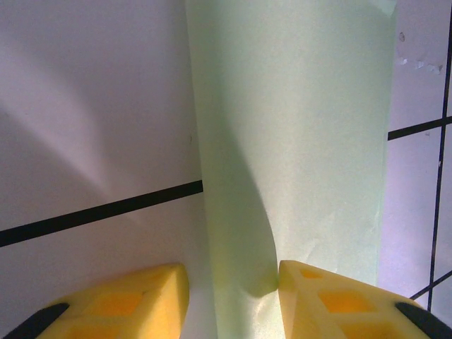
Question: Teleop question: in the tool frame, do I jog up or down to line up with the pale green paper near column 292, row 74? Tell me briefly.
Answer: Shift up.

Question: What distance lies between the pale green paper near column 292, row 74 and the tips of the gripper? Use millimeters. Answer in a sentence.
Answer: The straight-line distance between the gripper tips and the pale green paper near column 292, row 74 is 71mm.

